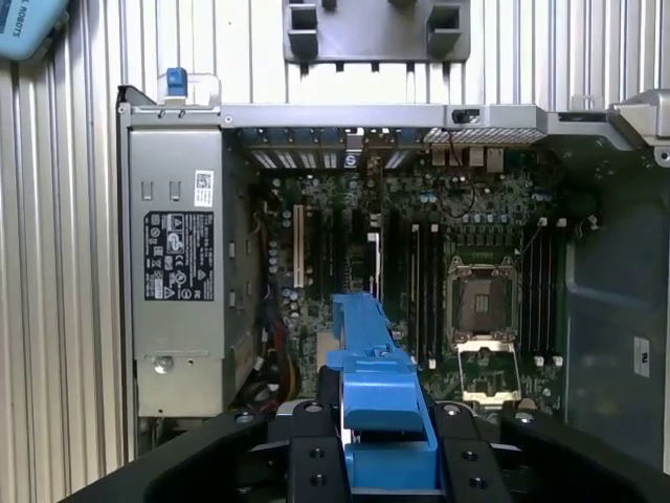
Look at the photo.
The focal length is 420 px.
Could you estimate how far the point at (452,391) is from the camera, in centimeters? 45.5 cm.
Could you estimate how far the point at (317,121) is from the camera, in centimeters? 29.0 cm.
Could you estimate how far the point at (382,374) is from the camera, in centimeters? 12.1 cm.
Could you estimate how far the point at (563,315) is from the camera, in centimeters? 44.9 cm.
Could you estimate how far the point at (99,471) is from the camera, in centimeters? 48.2 cm.
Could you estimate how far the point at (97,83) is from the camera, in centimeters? 46.2 cm.
